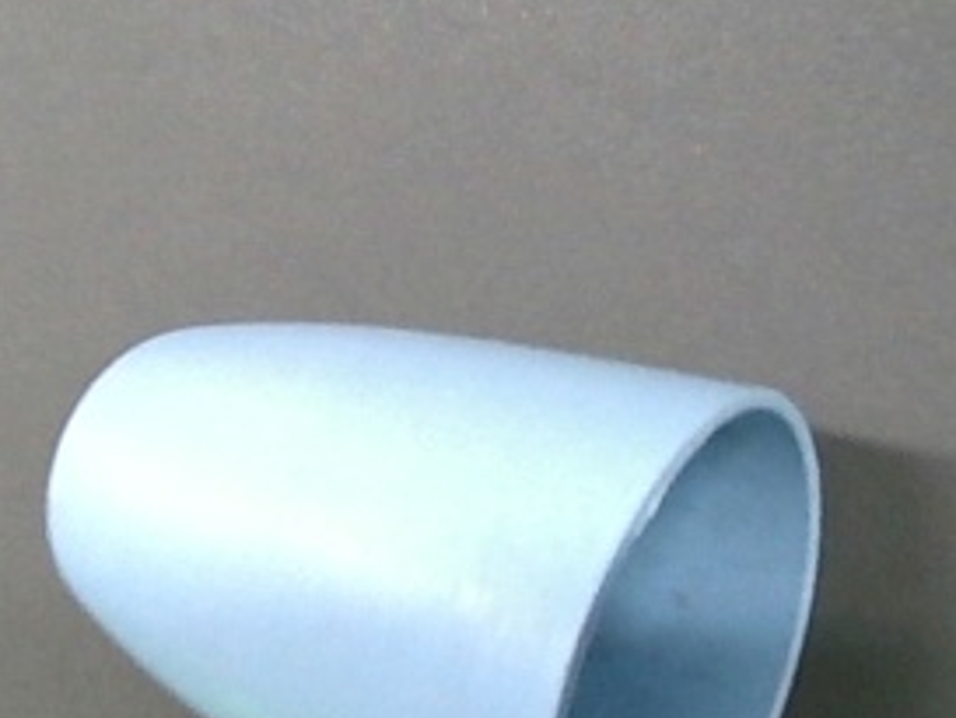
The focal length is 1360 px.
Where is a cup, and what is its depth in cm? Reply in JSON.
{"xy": [481, 583], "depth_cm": 14.7}
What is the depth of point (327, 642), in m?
0.159
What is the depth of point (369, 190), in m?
0.247
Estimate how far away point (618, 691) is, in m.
0.198
